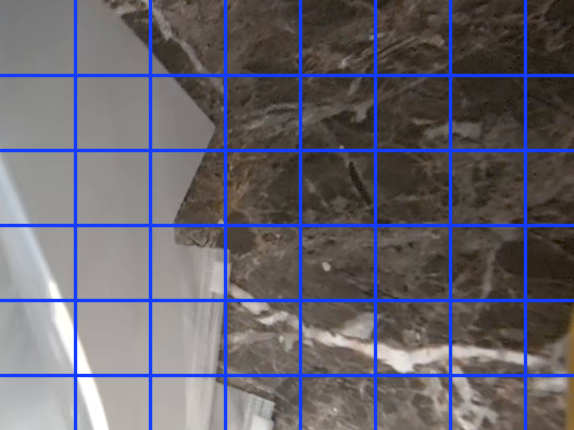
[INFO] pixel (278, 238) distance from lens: 210mm
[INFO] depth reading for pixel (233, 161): 221mm
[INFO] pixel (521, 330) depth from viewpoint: 185mm
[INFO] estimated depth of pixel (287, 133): 217mm
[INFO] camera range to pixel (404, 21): 213mm
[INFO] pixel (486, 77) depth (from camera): 202mm
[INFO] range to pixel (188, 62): 235mm
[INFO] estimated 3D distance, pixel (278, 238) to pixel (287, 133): 39mm
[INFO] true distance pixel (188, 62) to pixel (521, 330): 159mm
